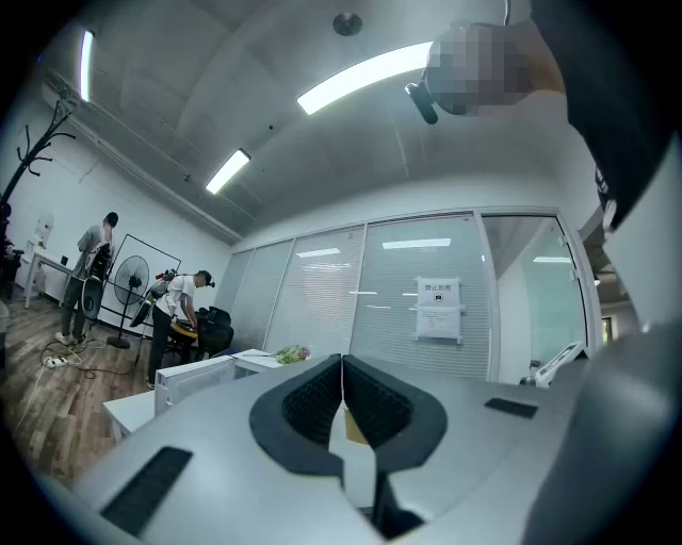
Would you say pixel x=439, y=201 or pixel x=224, y=195 is farther from the camera? Pixel x=224, y=195, it's more distant.
I'm wondering how far pixel x=353, y=249 is from pixel x=224, y=195. Measure in m. I get 3.04 metres.
Distance of pixel x=439, y=201 relative to pixel x=236, y=301? Measure in m. About 3.51 metres.
Quick one: depth of pixel x=294, y=159? Measure in m. I'd say 2.42 metres.
Depth estimate for pixel x=280, y=162, please. Measure in m. The depth is 2.52 metres.
